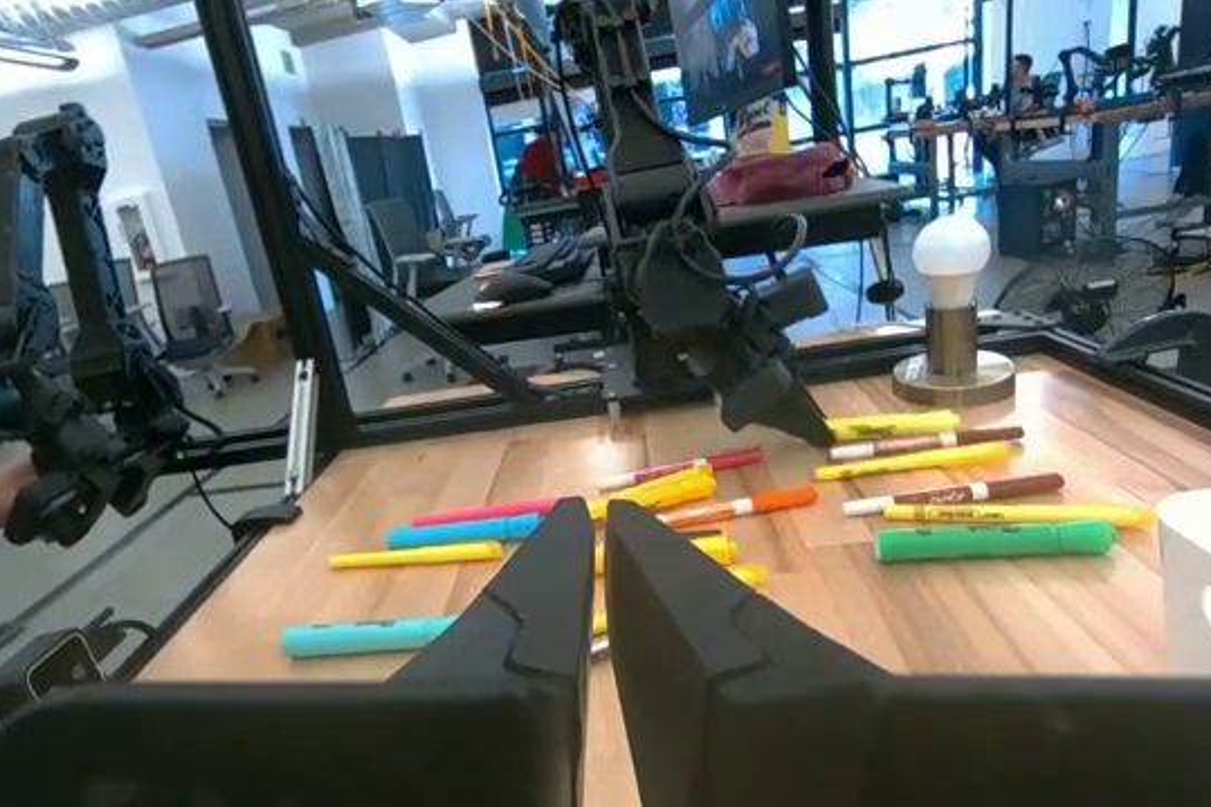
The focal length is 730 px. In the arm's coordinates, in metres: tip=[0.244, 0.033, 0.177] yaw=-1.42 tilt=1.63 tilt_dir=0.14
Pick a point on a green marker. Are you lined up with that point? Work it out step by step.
Green marker: pixel (1088, 536)
Going straight down, the gripper lands: below the picture
Gap right in the picture ≈ 0.269 m
Gap up in the picture ≈ 0.261 m
Picture right, in the arm's axes = (cos(yaw), sin(yaw)) = (cos(-1.42), sin(-1.42)) = (0.150, -0.989)
Picture up, in the arm's axes = (-sin(yaw), cos(yaw)) = (0.989, 0.150)
Move = gap right × picture right + gap up × picture up = 0.269 × (0.150, -0.989) + 0.261 × (0.989, 0.150) = (0.298, -0.227) m
Target = tip + move = (0.244, 0.033) + (0.298, -0.227) = (0.542, -0.194) m
Distance to move = √(0.298² + (-0.227)²) = 0.375 m
Lined up (within 0.02 m)? 0.375 ≥ 0.02, so no
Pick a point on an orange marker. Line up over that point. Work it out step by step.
Orange marker: pixel (778, 500)
Going straight down, the gripper lands: below the picture
Gap right in the picture ≈ 0.134 m
Gap up in the picture ≈ 0.371 m
Picture right, in the arm's axes = (cos(yaw), sin(yaw)) = (cos(-1.42), sin(-1.42)) = (0.150, -0.989)
Picture up, in the arm's axes = (-sin(yaw), cos(yaw)) = (0.989, 0.150)
Move = gap right × picture right + gap up × picture up = 0.134 × (0.150, -0.989) + 0.371 × (0.989, 0.150) = (0.387, -0.077) m
Target = tip + move = (0.244, 0.033) + (0.387, -0.077) = (0.631, -0.044) m
Distance to move = √(0.387² + (-0.077)²) = 0.395 m
Lined up to begin with (within 0.02 m)? 0.395 ≥ 0.02, so no
